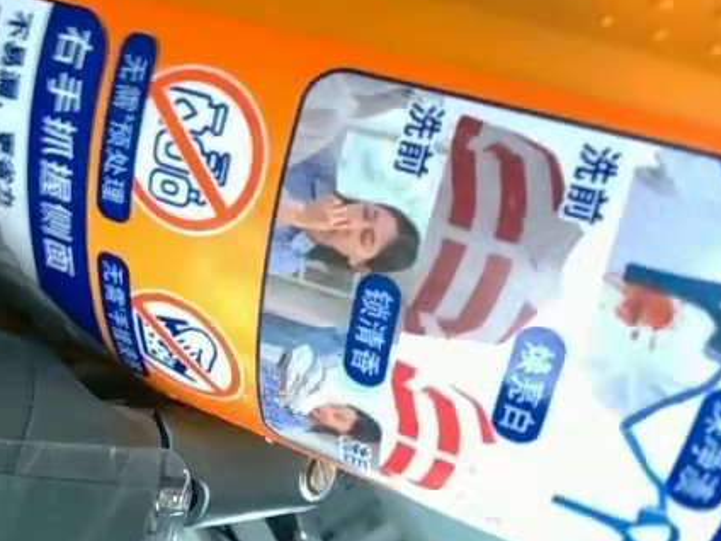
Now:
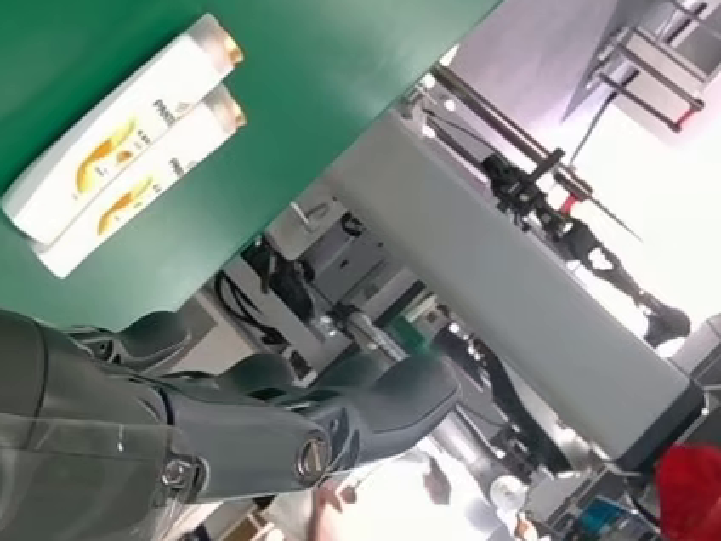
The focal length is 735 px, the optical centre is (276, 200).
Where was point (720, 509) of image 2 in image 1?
out of view
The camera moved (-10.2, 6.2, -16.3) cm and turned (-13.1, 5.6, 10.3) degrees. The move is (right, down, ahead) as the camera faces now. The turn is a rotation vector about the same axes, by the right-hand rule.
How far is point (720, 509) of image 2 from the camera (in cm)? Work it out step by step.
Match in image 1: out of view, so can't triangulate
Depth by eye ~ 164.0 cm
